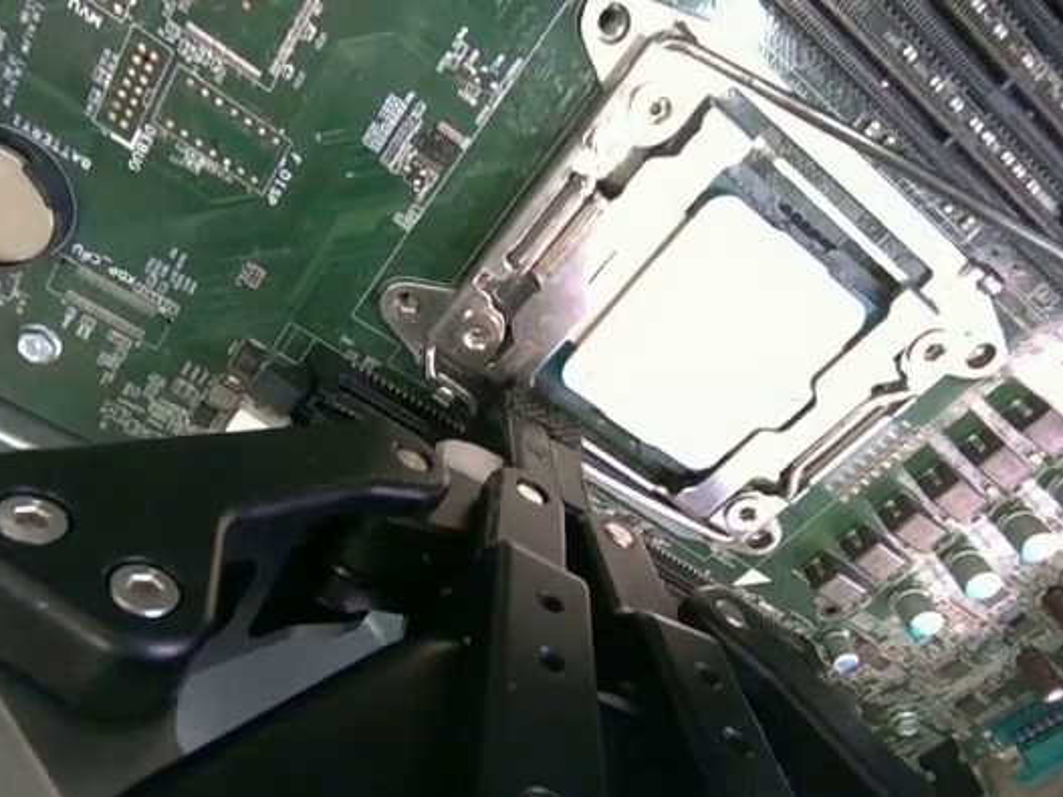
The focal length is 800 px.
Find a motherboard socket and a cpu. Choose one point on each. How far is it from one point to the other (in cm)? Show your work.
Motherboard socket: pixel (509, 273), depth ≈ 13.9 cm
Cpu: pixel (731, 323), depth ≈ 14.1 cm
Gap in the image plane ≈ 4.0 cm
Depth gap = 14.1 − 13.9 = 0.2 cm
Straight-line distance = √(gap in the image plane² + depth gap²) = √(4.0² + 0.2²) = 4.0 cm
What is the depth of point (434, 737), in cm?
7.8
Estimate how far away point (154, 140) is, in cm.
13.1
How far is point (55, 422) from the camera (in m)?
0.162
